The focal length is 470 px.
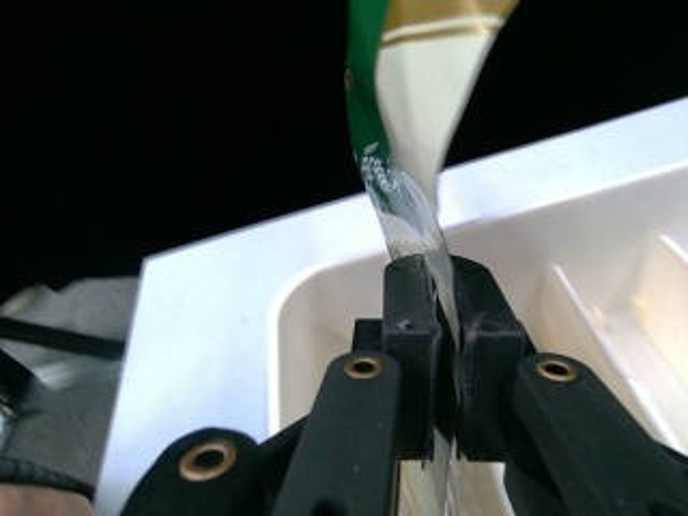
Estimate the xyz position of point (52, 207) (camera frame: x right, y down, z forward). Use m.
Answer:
(-0.621, -0.108, 1.055)

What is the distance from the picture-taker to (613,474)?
4.9 centimetres

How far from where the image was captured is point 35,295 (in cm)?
129.9

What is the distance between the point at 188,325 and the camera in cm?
32.8

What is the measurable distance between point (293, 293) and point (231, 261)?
0.593 feet

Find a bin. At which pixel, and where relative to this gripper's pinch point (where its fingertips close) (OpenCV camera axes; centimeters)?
[684, 291], offset (12.8, 0.8, 7.8)

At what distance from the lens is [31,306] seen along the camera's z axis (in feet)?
4.248

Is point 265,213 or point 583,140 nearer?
point 583,140

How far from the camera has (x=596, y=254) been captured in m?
0.207

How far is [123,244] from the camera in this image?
1124mm

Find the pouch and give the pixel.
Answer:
(405, 162)

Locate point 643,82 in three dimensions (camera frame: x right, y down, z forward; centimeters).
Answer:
(51.2, -30.0, 75.1)

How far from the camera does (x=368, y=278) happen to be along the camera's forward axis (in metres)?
0.203

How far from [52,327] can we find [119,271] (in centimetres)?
19.7

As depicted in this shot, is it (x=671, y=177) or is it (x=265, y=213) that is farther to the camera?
(x=265, y=213)

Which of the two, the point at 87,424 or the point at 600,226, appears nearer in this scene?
the point at 600,226

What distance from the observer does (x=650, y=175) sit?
183 millimetres

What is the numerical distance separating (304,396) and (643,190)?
0.538 ft

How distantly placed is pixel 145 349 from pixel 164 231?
2.663 ft
